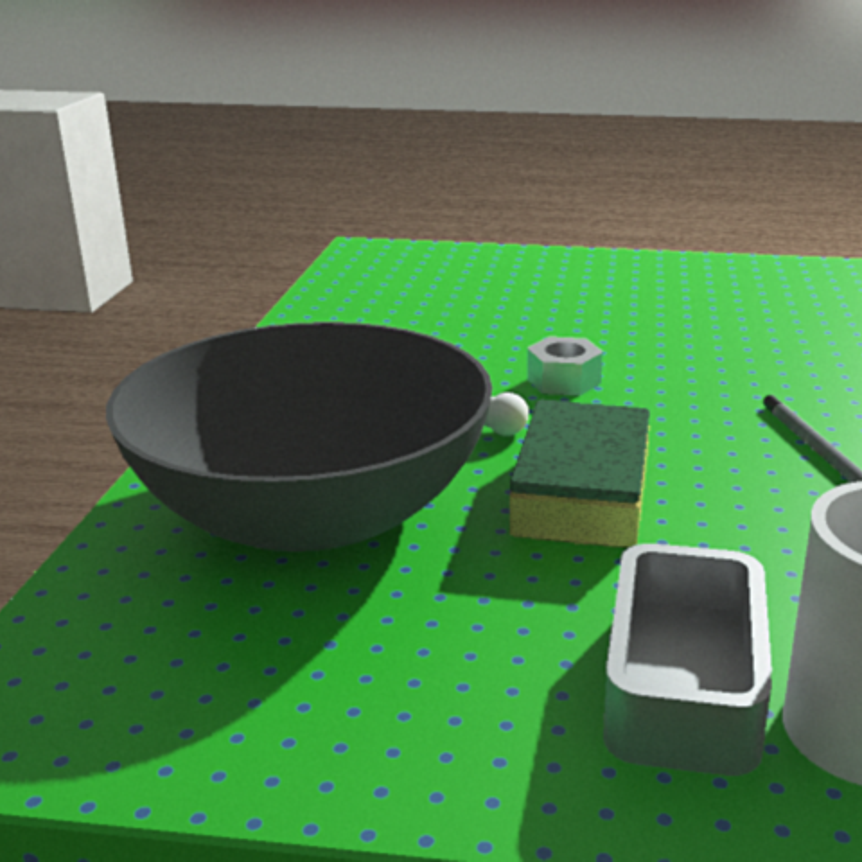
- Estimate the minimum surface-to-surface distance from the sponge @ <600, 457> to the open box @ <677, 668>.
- Approximately 4.2 cm.
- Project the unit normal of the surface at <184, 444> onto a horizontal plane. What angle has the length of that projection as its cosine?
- Approximately 40°.
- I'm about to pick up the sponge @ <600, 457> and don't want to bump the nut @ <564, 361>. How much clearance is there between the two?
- Approximately 7.0 cm.
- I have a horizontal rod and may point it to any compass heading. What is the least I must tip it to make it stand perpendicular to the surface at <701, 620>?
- Approximately 90°.
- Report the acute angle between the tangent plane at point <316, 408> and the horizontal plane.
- Approximately 48°.
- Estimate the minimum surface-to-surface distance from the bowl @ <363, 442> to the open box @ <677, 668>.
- Approximately 8.2 cm.
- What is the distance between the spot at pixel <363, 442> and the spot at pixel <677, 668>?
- Approximately 22.0 cm.
